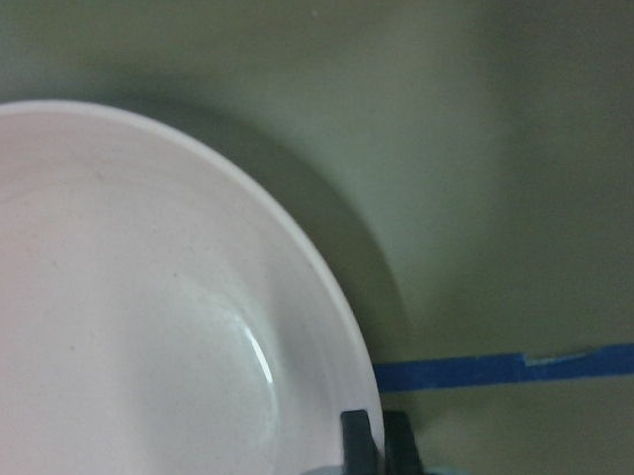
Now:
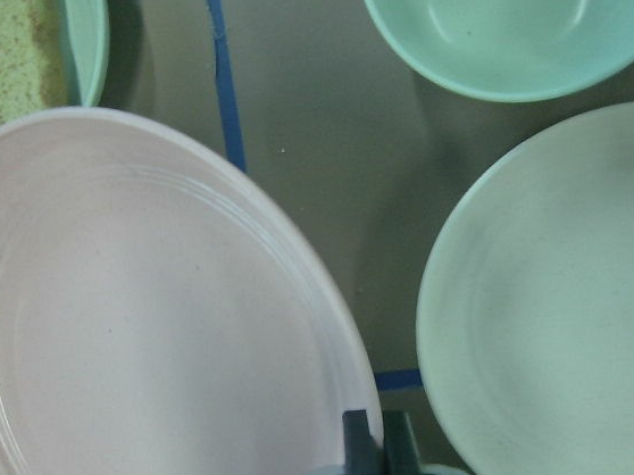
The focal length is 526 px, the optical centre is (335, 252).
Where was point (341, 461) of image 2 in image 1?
moved
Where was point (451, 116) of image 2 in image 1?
out of view
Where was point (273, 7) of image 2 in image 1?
out of view
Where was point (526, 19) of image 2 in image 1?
out of view
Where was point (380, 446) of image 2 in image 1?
on the gripper
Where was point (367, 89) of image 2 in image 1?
out of view
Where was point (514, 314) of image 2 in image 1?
out of view
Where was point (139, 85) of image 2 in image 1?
out of view
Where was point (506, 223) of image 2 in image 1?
out of view
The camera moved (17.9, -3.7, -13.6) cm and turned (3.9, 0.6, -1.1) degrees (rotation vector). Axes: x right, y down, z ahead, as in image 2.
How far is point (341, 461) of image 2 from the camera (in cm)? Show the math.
Same point in image 1: it moved, so can't triangulate
Estimated depth ≈ 16.5 cm
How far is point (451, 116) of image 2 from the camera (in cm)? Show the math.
Same point in image 1: out of view, so can't triangulate
Estimated depth ≈ 26.8 cm
